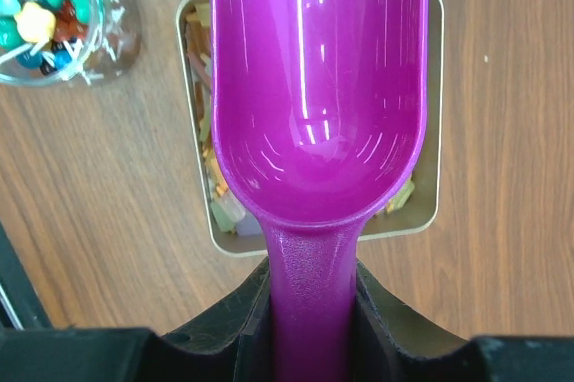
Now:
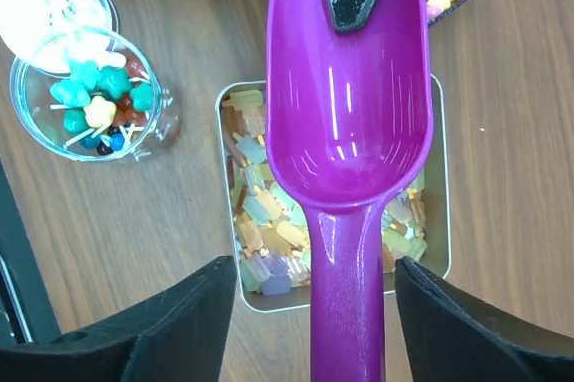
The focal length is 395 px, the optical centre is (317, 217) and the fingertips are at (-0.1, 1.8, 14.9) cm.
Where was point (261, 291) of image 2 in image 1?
[236, 231]
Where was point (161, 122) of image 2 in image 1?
[113, 38]
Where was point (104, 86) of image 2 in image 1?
out of view
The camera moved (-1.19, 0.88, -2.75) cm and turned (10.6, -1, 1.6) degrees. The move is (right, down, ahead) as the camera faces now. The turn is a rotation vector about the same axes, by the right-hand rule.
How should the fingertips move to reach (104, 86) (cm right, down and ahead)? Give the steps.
In image 1: out of view, so can't triangulate
Depth ≈ 29.2 cm
Right of the camera ≈ -15.9 cm
Down from the camera ≈ -9.8 cm
Offset = (right, down, depth) − fingertips = (-15.9, -9.8, 29.2) − (-0.1, 1.8, 14.9) = (-15.8, -11.6, 14.3) cm
Between the fingers? no
